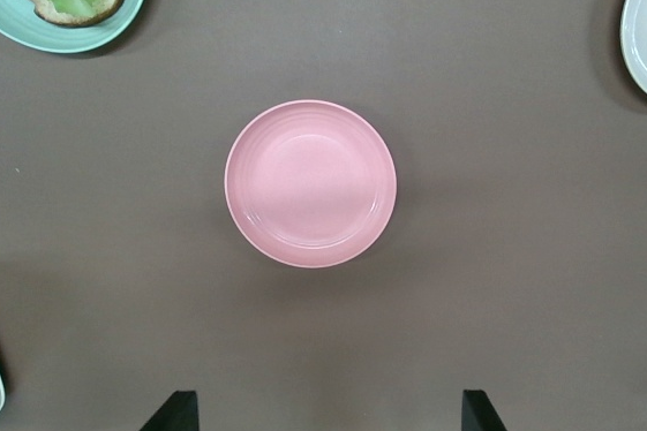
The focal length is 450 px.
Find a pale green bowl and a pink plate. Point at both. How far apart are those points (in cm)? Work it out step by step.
Pale green bowl: pixel (12, 15), depth ≈ 45.5 cm
Pink plate: pixel (311, 182), depth ≈ 53.7 cm
Gap in the image plane ≈ 34.1 cm
Depth gap = 53.7 − 45.5 = 8.2 cm
Straight-line distance = √(gap in the image plane² + depth gap²) = √(34.1² + 8.2²) = 35.1 cm
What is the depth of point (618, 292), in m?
0.606
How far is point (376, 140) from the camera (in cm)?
51.0
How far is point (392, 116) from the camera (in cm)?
52.2
